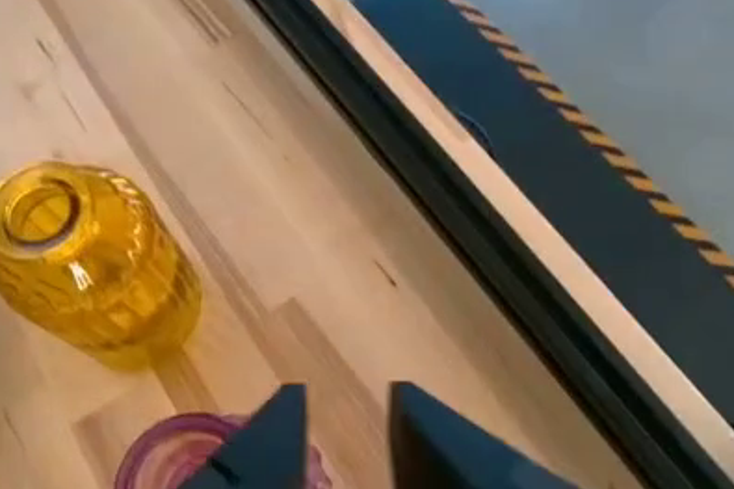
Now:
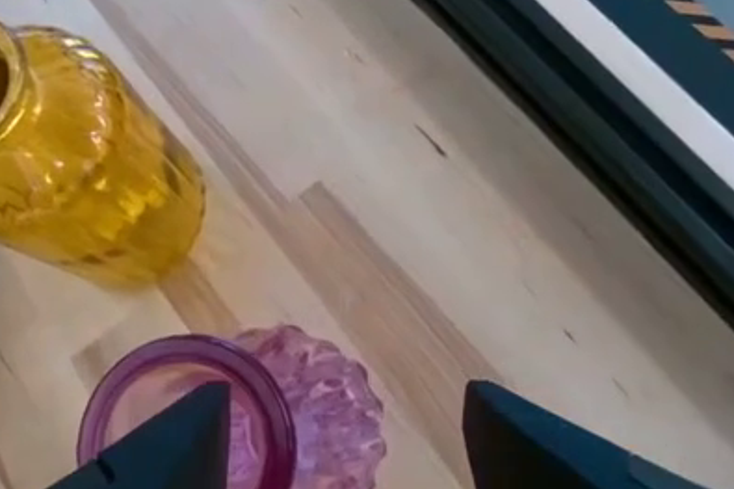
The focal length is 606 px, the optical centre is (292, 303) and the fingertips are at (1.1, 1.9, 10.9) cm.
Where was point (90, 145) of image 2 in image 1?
[127, 261]
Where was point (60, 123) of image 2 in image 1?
[108, 243]
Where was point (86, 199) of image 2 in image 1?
[116, 300]
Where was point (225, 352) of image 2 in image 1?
[224, 426]
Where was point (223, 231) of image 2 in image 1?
[212, 330]
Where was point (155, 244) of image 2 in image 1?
[158, 337]
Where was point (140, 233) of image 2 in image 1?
[150, 328]
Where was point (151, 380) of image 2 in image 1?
[165, 445]
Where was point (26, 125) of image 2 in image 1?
[85, 244]
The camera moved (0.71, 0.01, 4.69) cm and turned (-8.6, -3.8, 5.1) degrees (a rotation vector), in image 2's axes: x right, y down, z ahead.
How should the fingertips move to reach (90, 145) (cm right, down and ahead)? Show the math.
Match in image 1: (127, 261)
Lens distortion: small
With the camera's turn undone = (127, 261) rotated by (8.6, 3.8, -5.1) degrees = (160, 183)
Shift in x = 160 - 90 = 70 px
Pixels from centre = 160 - 292 = -132 px
Depth = (focal length × move right - pixels from centre × move ahead) / shift = (606 × 0.71 - (-132) × 4.69) / 70 = (430.26 - (-619.08)) / 70 = 1049.34 / 70 = 15.0 cm
Right of the camera = (x - centre x) × depth / focal length = (90 - 292) × 15.0 / 606 = -5.0 cm
Down from the camera = (y - centre y) × depth / focal length = (145 - 303) × 15.0 / 606 = -3.9 cm
From the fingertips = (right, down, depth) - fingertips = (-5.0, -3.9, 15.0) - (1.1, 1.9, 10.9) = (-6.1, -5.8, 4.1) cm
Between the fingers? no
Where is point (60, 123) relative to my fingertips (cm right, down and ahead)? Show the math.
Match in image 1: (108, 243)
Lens distortion: small
With the camera's turn undone = (108, 243) rotated by (8.6, 3.8, -5.1) degrees = (139, 166)
Shift in x = 139 - 60 = 79 px
Pixels from centre = 139 - 292 = -153 px
Depth = (focal length × move right - pixels from centre × move ahead) / shift = (606 × 0.71 - (-153) × 4.69) / 79 = (430.26 - (-717.57)) / 79 = 1147.83 / 79 = 14.5 cm
Right of the camera = (x - centre x) × depth / focal length = (60 - 292) × 14.5 / 606 = -5.6 cm
Down from the camera = (y - centre y) × depth / focal length = (123 - 303) × 14.5 / 606 = -4.3 cm
From the fingertips = (right, down, depth) - fingertips = (-5.6, -4.3, 14.5) - (1.1, 1.9, 10.9) = (-6.7, -6.2, 3.6) cm
Between the fingers? no
